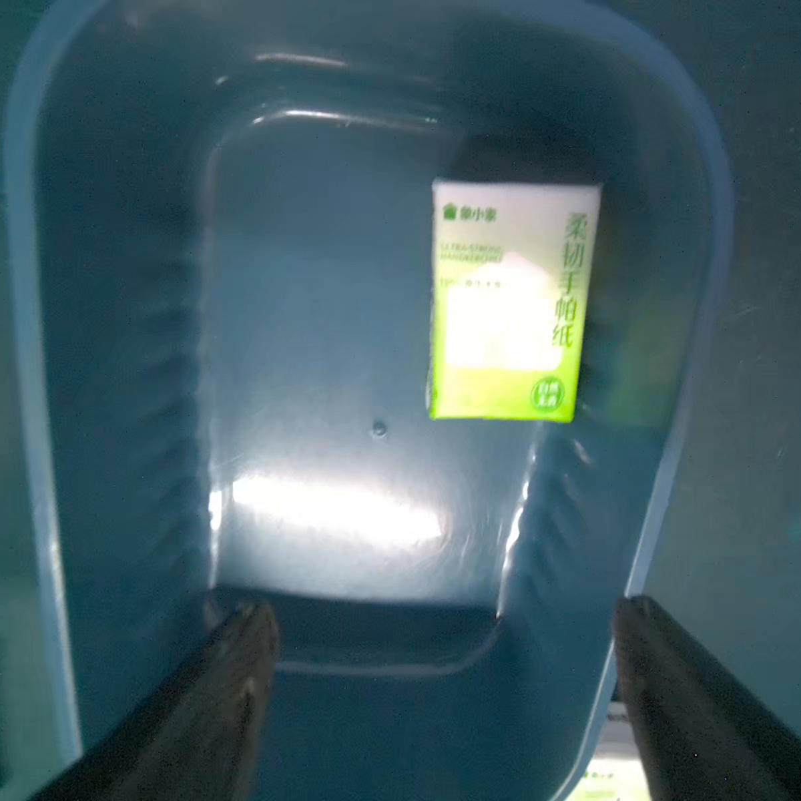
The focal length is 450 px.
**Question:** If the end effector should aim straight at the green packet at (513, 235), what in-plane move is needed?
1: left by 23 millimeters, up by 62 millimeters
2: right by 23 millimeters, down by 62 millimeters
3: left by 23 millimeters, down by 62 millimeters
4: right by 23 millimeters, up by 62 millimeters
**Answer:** 4

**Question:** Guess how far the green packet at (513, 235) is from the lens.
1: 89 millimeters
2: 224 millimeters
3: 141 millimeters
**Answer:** 3

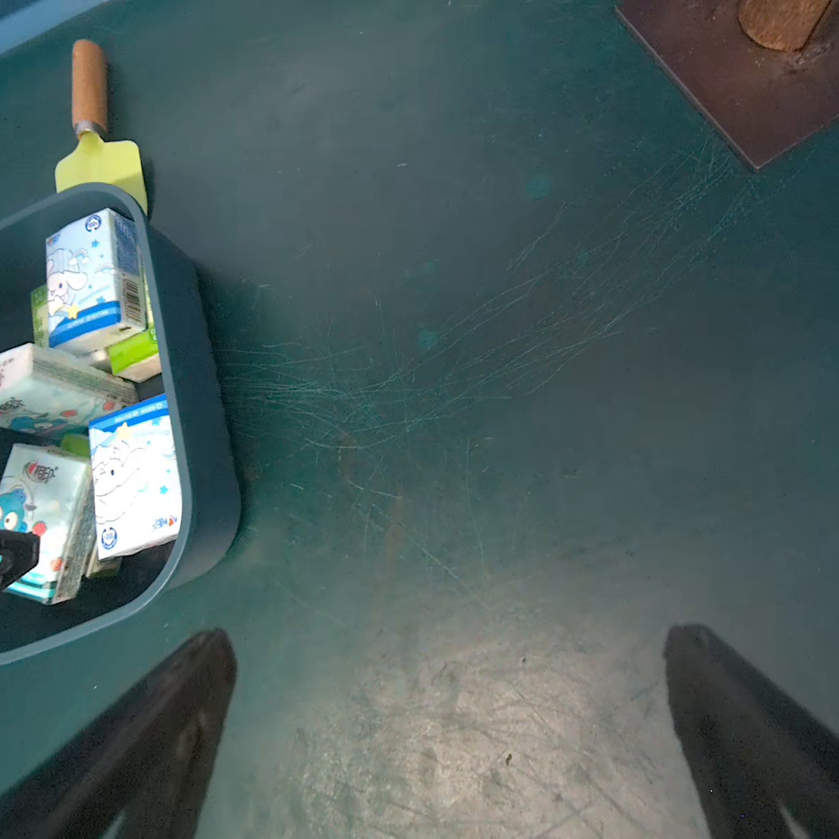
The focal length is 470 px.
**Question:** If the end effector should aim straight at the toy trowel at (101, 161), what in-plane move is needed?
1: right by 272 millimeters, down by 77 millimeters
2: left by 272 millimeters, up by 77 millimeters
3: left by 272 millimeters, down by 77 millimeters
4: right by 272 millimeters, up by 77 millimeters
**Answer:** 2

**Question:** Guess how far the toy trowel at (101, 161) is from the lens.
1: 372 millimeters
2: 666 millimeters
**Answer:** 1

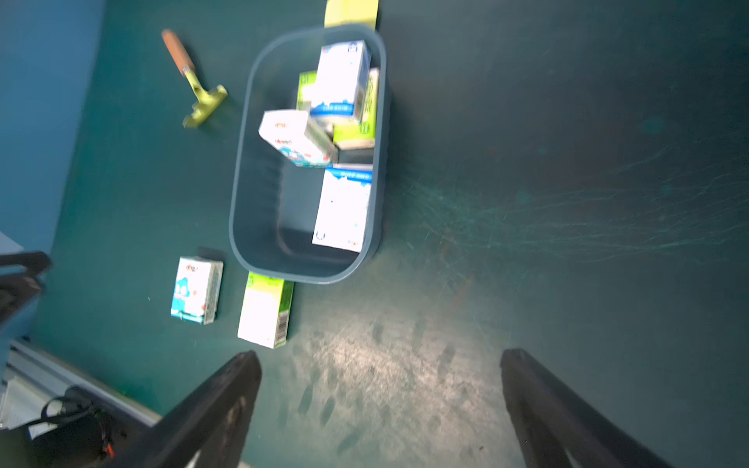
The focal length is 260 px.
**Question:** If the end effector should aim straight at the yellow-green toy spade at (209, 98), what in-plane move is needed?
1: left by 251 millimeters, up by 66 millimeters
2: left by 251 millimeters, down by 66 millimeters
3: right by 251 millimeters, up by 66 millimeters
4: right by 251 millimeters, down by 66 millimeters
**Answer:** 1

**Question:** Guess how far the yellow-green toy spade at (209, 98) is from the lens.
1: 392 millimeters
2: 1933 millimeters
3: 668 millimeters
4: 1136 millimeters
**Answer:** 1

